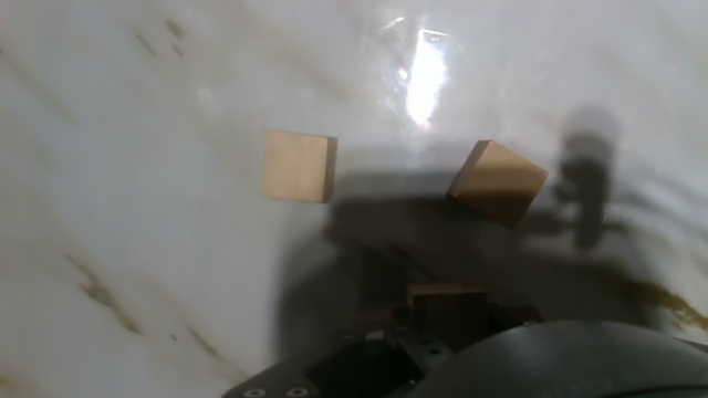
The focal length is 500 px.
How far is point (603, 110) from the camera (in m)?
0.24
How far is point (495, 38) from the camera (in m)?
0.24
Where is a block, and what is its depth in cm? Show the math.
Location: (498, 182)
Edges: (480, 212), (515, 153)
Size in the image = √((515 − 480)² + (212 − 153)²) = 69 px
Actual size ≈ 3.0 cm
Distance = focal length × actual size ÷ size in the image = 500 × 3.0 ÷ 69 = 21.7 cm
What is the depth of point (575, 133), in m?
0.24
